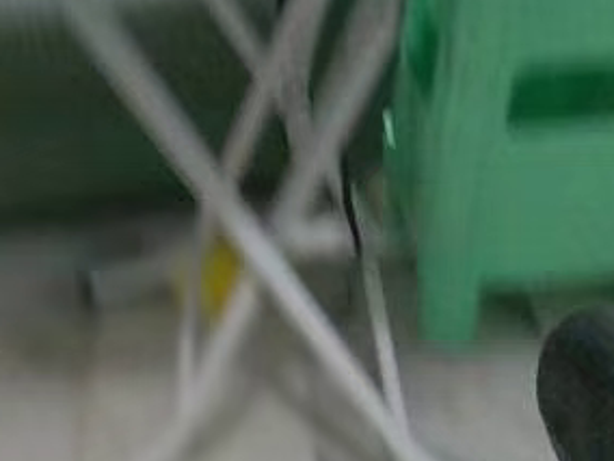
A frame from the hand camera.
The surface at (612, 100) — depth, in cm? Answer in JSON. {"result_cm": 104.9}
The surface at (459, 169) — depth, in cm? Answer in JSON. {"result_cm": 103.2}
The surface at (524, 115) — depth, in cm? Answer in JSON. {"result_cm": 104.6}
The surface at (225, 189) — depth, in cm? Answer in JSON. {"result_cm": 69.7}
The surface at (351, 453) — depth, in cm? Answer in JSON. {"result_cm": 101.1}
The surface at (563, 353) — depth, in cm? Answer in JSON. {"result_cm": 9.8}
